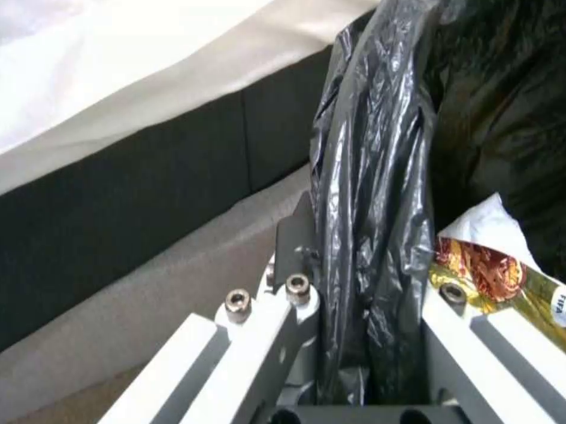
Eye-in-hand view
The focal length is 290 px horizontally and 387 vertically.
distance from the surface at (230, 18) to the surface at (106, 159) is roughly 0.14 meters
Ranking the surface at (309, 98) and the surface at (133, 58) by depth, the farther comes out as the surface at (309, 98).
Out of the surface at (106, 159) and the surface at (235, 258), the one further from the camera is the surface at (235, 258).
